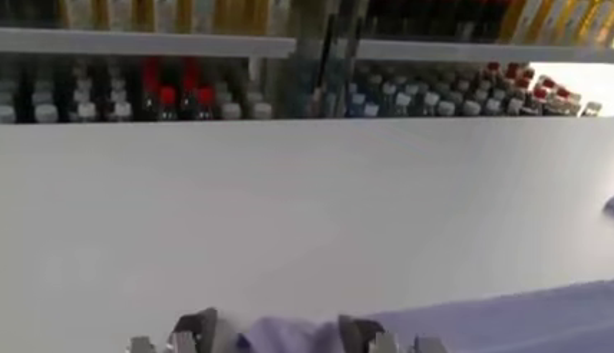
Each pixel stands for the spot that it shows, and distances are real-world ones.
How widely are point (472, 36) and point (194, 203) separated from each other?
1041mm

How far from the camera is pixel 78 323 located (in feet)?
0.668

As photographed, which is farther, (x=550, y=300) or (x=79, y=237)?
(x=550, y=300)

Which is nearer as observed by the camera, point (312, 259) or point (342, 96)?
point (312, 259)

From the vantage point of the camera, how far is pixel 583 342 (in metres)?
0.264

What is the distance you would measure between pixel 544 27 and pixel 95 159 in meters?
1.205

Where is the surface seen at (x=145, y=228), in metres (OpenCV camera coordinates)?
(-0.096, 0.031, 0.270)

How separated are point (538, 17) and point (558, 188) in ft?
3.098

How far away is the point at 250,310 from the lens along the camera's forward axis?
0.234 m

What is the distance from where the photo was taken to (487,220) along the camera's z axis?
35.5cm

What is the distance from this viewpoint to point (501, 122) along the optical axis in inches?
20.88

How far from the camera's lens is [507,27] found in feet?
3.967

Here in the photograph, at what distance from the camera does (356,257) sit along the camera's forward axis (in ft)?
0.943

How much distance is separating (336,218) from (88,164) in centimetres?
17.5

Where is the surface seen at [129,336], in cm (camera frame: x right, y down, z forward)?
(-8.2, 7.3, 20.5)

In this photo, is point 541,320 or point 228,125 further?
point 228,125

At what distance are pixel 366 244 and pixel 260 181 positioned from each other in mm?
89

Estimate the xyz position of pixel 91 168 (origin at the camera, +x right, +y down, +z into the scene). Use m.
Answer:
(-0.148, -0.006, 0.311)

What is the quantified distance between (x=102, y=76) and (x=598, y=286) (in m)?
0.969

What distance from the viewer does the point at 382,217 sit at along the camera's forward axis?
331 mm

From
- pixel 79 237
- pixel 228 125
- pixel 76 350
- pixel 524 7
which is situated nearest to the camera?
pixel 76 350

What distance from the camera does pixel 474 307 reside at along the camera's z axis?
0.890 ft

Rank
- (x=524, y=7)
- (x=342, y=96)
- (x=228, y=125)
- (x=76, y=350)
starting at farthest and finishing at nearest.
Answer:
(x=524, y=7) > (x=342, y=96) > (x=228, y=125) > (x=76, y=350)
